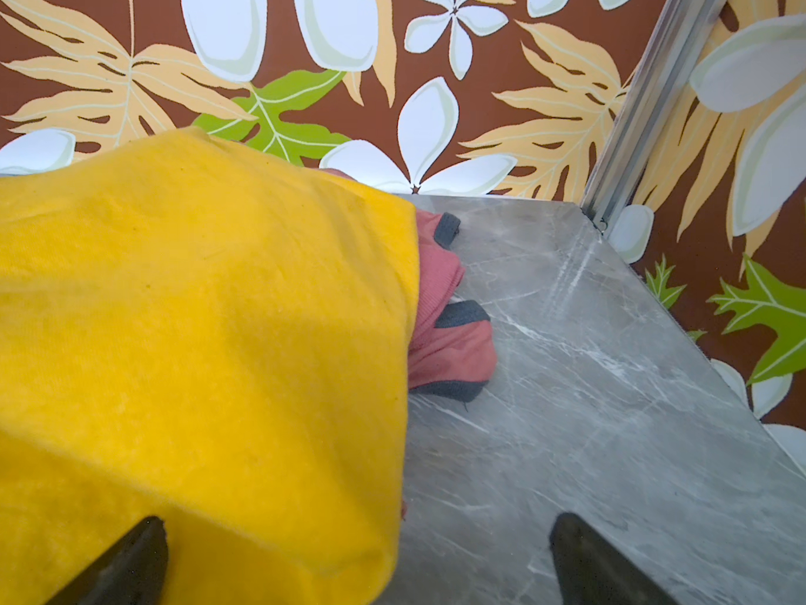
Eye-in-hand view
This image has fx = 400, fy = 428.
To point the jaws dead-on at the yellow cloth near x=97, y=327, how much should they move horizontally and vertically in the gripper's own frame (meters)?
Left by 0.060 m / up by 0.042 m.
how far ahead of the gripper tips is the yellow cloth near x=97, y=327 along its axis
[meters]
0.021 m.
